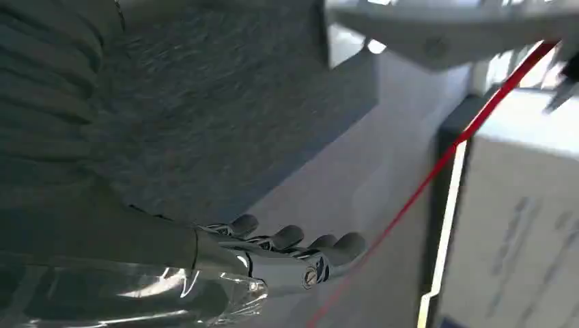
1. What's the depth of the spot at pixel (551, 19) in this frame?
I'd say 79.4 cm.
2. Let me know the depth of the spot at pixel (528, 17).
Its depth is about 82.1 cm.
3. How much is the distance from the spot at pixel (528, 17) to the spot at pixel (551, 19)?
approx 5.0 cm
